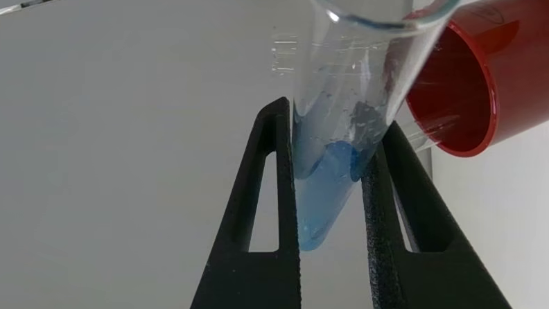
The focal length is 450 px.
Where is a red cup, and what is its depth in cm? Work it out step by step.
Location: (522, 58)
Endpoints: (479, 1), (537, 123)
Span in the image = sqrt((537 - 479)^2 + (123 - 1)^2) = 135 px
Actual span: about 7.2 cm
Depth = focal length * actual span / span in the image = 450 * 7.2 / 135 = 24.0 cm
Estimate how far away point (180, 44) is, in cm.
33.7
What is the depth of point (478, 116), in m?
0.27
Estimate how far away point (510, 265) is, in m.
0.41
